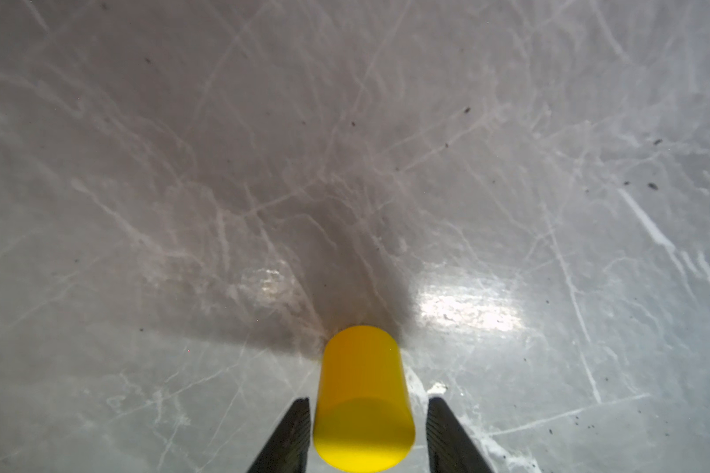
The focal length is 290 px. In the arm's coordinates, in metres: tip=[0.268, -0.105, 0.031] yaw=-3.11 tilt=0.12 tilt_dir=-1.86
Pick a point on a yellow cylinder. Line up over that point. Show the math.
Yellow cylinder: at (359, 385)
Spot straight below the gripper: (366, 418)
Error right in the picture ≈ -0.001 m
Error up in the picture ≈ 0.017 m
Picture right, in the arm's axes = (cos(yaw), sin(yaw)) = (cos(-3.11), sin(-3.11)) = (-1.000, -0.032)
Picture up, in the arm's axes = (-sin(yaw), cos(yaw)) = (0.032, -1.000)
Move = error right × picture right + error up × picture up = -0.001 × (-1.000, -0.032) + 0.017 × (0.032, -1.000) = (0.002, -0.017) m
Target = tip + move = (0.268, -0.105) + (0.002, -0.017) = (0.270, -0.122) m
Length of the move = √(0.002² + (-0.017)²) = 0.017 m
Already lined up (within 0.02 m)? 0.017 < 0.02, so yes
